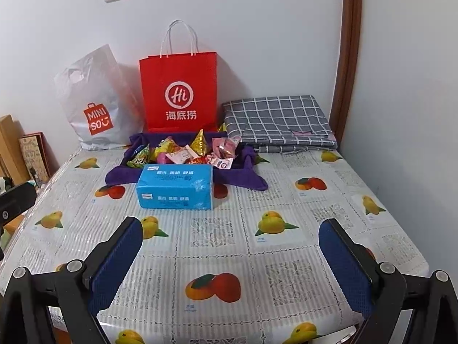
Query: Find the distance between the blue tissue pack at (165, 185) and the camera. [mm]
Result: Its depth is about 424 millimetres.
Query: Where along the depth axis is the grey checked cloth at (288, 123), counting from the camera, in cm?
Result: Approximately 71.4 centimetres.
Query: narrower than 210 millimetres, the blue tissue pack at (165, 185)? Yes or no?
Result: yes
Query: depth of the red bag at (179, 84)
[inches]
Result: It's about 24.3 inches away.
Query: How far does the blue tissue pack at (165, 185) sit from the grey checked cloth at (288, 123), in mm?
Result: Just about 460 millimetres.
